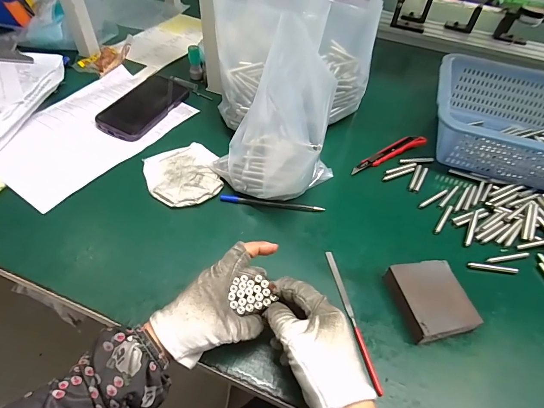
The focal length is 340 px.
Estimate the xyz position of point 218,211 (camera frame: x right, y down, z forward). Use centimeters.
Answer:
(-7.1, 1.0, 45.5)

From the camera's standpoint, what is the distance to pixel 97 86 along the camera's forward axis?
0.63 meters

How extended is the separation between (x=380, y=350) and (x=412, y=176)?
28.1 cm

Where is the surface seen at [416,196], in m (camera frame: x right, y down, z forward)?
(0.212, -0.012, 0.497)

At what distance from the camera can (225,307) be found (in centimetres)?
30.4

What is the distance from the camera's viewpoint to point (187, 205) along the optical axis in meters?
0.45

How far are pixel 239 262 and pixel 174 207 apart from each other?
167mm

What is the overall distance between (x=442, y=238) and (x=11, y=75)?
78.0 cm

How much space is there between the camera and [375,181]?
512 millimetres

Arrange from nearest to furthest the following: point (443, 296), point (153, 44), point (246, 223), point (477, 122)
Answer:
1. point (443, 296)
2. point (246, 223)
3. point (477, 122)
4. point (153, 44)

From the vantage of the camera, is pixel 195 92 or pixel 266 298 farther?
pixel 195 92

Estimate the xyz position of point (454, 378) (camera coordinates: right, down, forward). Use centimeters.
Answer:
(18.0, 17.3, 33.4)

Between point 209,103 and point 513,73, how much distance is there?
54.4 centimetres

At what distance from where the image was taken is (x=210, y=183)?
1.547 ft

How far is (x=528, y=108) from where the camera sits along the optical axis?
2.008 feet

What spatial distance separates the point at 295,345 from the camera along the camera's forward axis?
0.27m

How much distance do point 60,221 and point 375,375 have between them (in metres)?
0.41

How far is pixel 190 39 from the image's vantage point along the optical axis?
800 millimetres

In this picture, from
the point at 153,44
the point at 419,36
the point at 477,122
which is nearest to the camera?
the point at 477,122

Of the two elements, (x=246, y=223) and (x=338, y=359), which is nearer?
(x=338, y=359)

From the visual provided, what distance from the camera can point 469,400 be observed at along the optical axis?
322 mm

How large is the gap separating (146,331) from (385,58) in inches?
37.42

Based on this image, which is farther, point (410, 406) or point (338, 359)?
point (410, 406)
